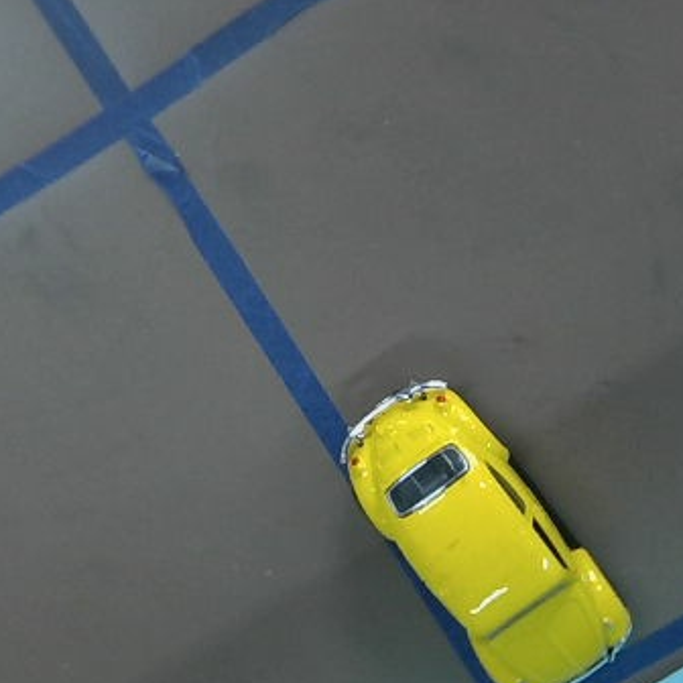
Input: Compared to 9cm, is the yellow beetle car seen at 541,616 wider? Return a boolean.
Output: False
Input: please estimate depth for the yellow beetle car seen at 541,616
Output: 28.4cm, roughly.
